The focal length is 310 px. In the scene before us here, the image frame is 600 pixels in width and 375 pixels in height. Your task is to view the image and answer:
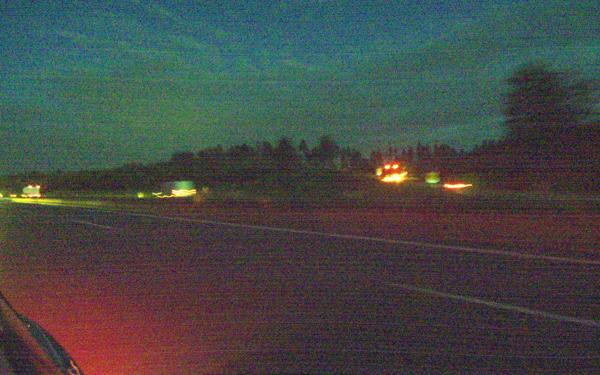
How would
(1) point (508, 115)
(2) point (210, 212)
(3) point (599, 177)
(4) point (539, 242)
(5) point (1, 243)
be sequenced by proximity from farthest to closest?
(1) point (508, 115), (3) point (599, 177), (2) point (210, 212), (5) point (1, 243), (4) point (539, 242)

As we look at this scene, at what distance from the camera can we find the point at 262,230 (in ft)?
36.9

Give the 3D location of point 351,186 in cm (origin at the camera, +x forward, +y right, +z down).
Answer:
(3807, 681, -4)

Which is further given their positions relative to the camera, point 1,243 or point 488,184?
point 488,184

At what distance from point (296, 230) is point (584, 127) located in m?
46.9

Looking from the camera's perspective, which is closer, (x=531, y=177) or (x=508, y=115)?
(x=531, y=177)

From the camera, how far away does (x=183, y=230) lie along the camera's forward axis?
11680 mm

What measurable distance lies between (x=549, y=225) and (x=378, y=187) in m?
27.3

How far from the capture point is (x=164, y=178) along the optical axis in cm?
7985

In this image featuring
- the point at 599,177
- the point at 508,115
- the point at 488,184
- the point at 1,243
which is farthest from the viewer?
the point at 488,184

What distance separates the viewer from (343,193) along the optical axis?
35.8 meters

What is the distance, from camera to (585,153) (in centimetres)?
3961

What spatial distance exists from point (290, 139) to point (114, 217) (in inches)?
1601

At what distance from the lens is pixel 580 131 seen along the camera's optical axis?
129 feet

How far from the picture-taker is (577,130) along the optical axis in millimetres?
39959

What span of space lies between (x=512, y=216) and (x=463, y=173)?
65.5 meters

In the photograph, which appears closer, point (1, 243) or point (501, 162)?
point (1, 243)

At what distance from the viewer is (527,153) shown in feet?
134

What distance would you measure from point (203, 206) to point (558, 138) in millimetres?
44632

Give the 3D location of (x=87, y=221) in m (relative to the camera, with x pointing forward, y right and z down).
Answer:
(16.18, -10.80, 1.75)

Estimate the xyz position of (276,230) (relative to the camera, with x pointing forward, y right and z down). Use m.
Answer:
(11.18, -0.67, 1.52)

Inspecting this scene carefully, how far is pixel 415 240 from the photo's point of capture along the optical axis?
8.52 m

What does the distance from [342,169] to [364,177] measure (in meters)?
9.48
